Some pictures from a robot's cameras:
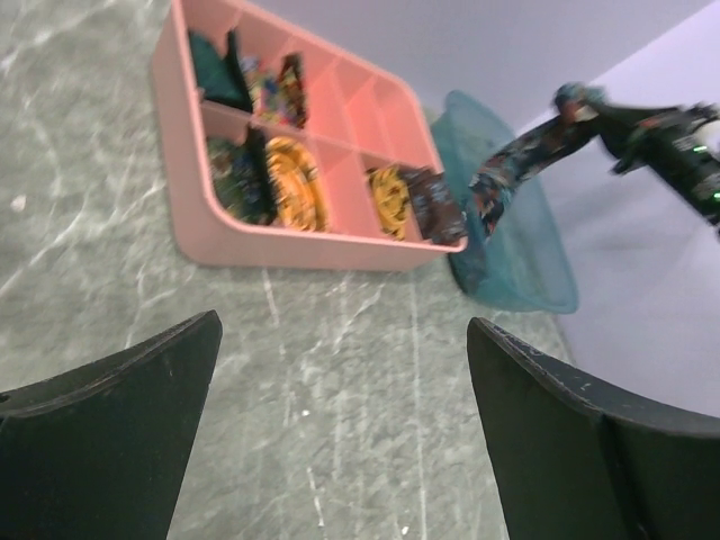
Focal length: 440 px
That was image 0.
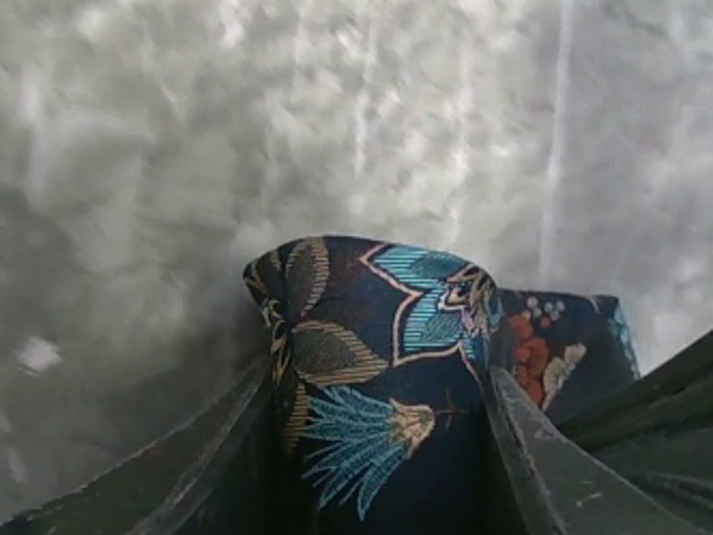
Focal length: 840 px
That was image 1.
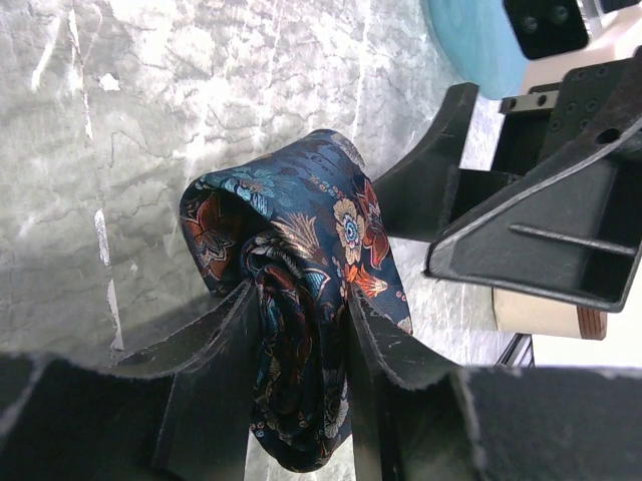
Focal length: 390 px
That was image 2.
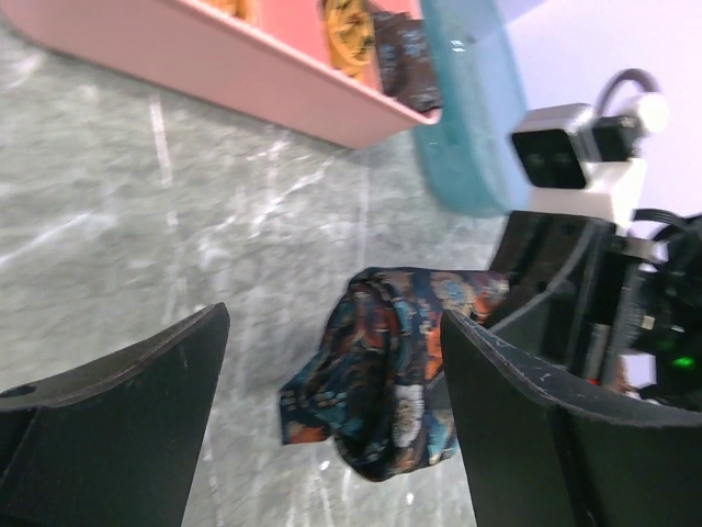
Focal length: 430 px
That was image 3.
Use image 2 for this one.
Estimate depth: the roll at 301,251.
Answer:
4.5 inches
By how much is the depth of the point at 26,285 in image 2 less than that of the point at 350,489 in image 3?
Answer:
8.2 inches
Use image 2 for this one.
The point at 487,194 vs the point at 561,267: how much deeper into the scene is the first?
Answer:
2.7 inches
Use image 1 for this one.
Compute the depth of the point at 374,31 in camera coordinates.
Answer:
7.5 inches
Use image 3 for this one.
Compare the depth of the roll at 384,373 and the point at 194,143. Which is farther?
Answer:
the point at 194,143
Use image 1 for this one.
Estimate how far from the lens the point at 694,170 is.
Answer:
11.9 inches
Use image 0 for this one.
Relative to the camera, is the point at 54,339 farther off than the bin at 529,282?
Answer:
no
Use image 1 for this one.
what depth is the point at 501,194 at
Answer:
8.8 inches
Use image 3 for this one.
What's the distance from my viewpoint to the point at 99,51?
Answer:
8.9 inches
